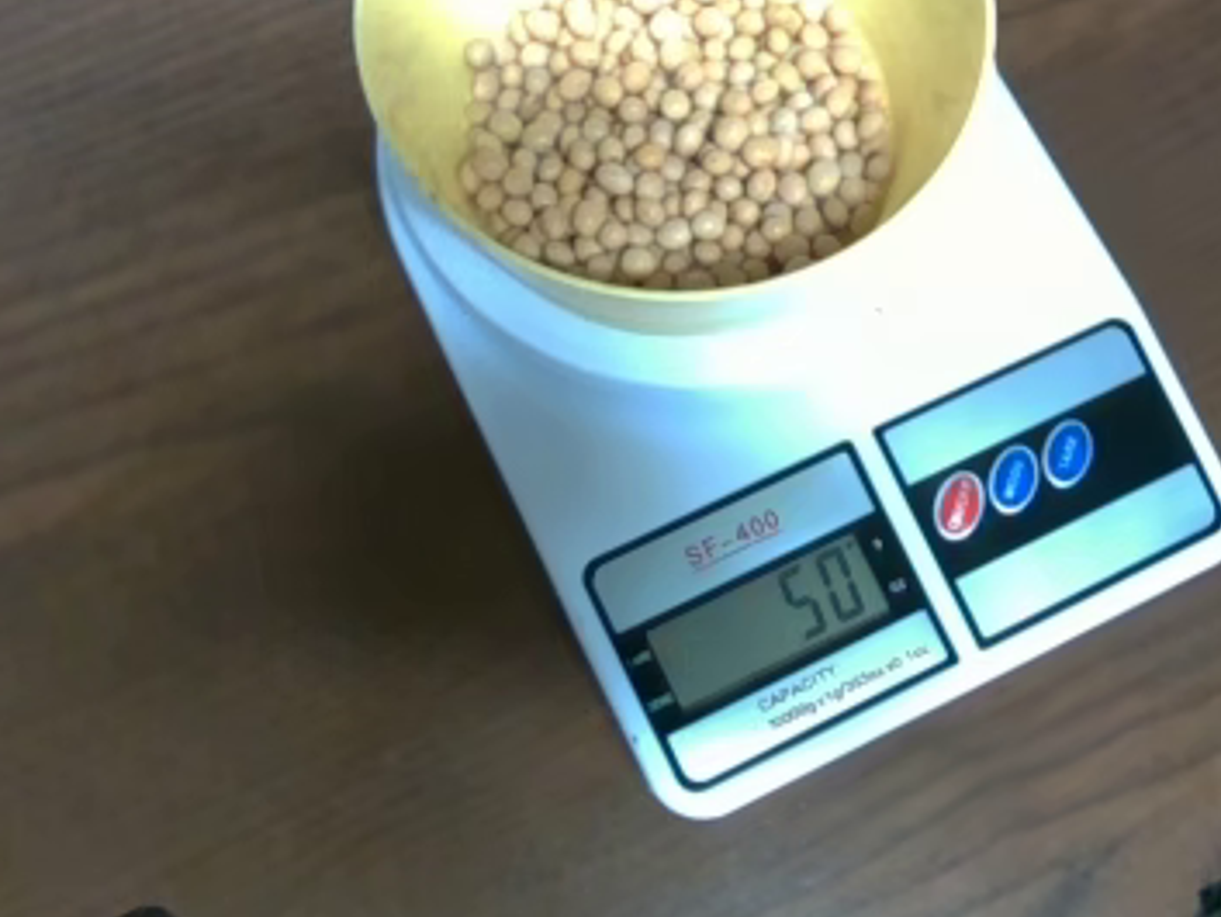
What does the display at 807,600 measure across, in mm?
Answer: 20 mm
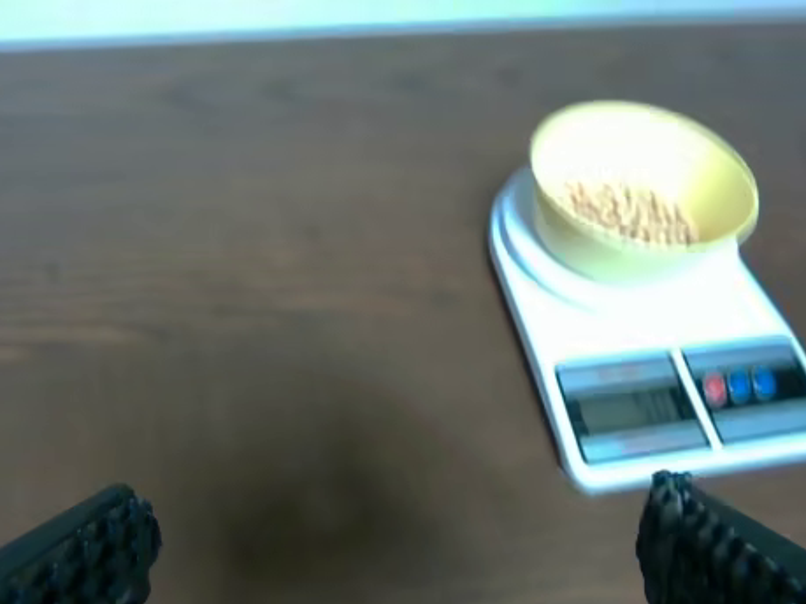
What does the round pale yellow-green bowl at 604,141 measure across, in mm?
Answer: 117 mm
